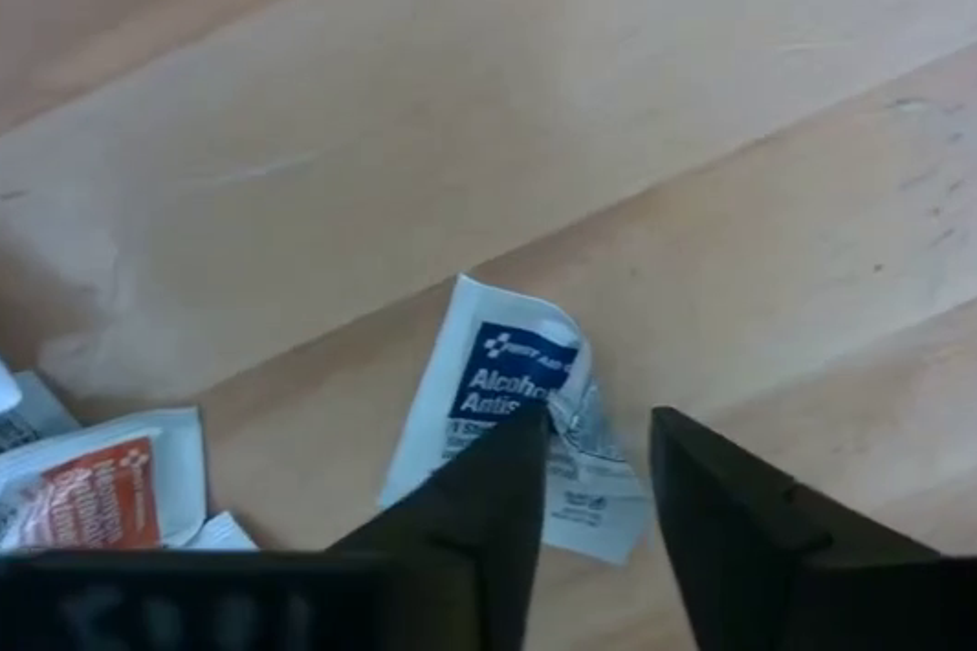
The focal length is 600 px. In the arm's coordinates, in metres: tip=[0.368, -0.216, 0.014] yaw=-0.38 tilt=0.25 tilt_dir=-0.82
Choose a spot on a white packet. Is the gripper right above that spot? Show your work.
White packet: at (512, 354)
Spot straight below the gripper: (589, 429)
Offset right in the picture ~ -0.014 m
Offset up in the picture ~ 0.019 m
Picture right, in the arm's axes = (cos(yaw), sin(yaw)) = (cos(-0.38), sin(-0.38)) = (0.929, -0.371)
Picture up, in the arm's axes = (-sin(yaw), cos(yaw)) = (0.371, 0.929)
Move = offset right * picture right + offset up * picture up = -0.014 * (0.929, -0.371) + 0.019 * (0.371, 0.929) = (-0.006, 0.023) m
New position = tip + move = (0.368, -0.216) + (-0.006, 0.023) = (0.362, -0.193) m
Distance to move = sqrt((-0.006)**2 + 0.023**2) = 0.024 m
Lined up (within 0.02 m)? 0.024 >= 0.02, so no
